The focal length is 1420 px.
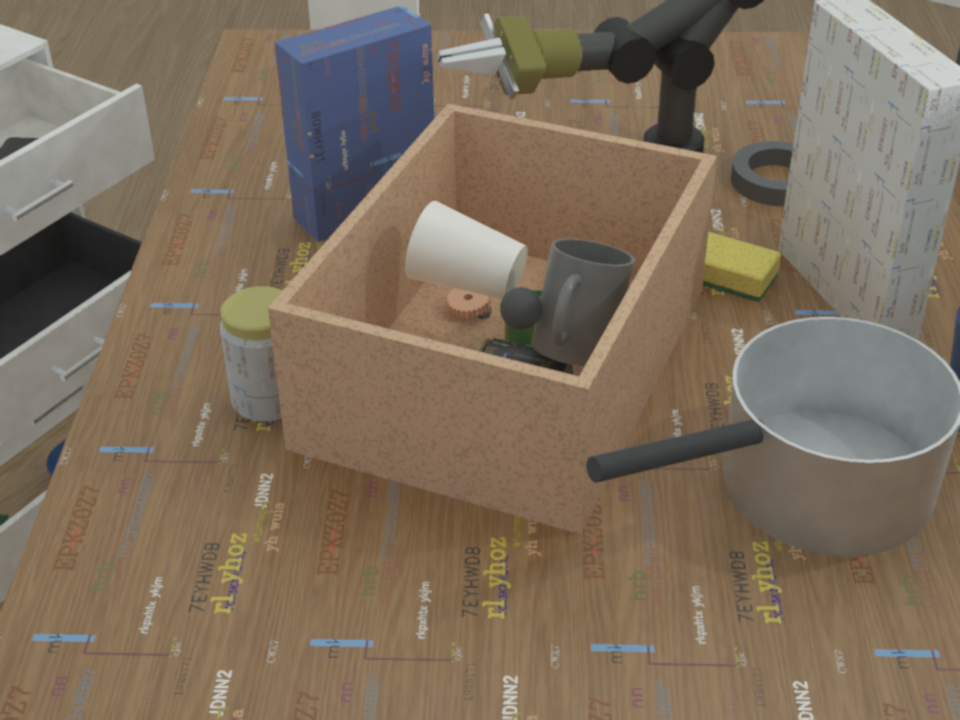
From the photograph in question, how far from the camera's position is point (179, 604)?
1.217 meters

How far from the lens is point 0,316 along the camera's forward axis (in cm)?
244.0

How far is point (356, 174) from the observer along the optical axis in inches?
63.91

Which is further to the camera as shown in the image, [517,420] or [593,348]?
[593,348]

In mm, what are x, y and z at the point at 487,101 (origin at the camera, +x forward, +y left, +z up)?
(1903, -10, 345)

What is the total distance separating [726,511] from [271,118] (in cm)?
88.6

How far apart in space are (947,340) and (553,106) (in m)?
0.642

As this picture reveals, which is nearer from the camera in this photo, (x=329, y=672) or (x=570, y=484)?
(x=329, y=672)

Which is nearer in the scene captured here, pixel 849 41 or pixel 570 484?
pixel 570 484

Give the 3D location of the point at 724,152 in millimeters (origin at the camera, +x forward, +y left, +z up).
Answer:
(1794, -308, 261)

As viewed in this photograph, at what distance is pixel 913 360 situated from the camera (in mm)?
1316

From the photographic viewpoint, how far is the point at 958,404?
1.248 meters

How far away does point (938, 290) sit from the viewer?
156.1cm

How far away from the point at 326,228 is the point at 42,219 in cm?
67.9

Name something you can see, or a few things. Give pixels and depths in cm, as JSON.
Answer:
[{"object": "jar", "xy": [251, 353], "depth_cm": 134.0}, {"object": "ball", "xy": [521, 308], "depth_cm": 131.7}]

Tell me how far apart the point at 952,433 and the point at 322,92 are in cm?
74.7

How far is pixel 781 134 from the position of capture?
1.827 metres

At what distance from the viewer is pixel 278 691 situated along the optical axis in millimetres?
1145
